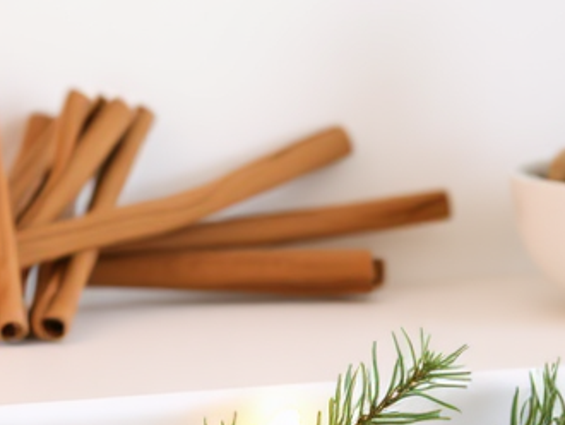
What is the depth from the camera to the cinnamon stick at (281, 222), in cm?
113.1
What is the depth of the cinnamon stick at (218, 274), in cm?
110.4
